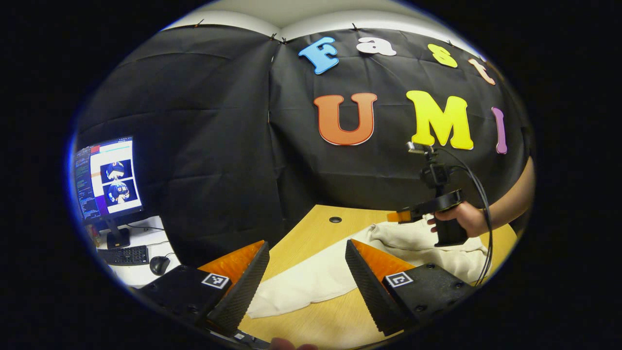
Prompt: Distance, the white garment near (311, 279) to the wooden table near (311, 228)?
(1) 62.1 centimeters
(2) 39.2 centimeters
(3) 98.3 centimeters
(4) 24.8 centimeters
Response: 4

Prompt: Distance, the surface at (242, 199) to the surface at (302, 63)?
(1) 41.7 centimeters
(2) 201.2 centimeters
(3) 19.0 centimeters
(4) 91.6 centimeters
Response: 4

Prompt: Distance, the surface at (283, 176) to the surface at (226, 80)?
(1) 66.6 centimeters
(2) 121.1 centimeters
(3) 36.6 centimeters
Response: 1

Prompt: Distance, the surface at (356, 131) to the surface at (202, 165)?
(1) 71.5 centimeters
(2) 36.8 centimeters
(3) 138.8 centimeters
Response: 1

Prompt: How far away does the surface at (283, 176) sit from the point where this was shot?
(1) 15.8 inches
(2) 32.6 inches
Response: 2

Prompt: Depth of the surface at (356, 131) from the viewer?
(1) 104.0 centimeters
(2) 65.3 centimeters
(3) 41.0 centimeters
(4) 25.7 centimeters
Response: 2

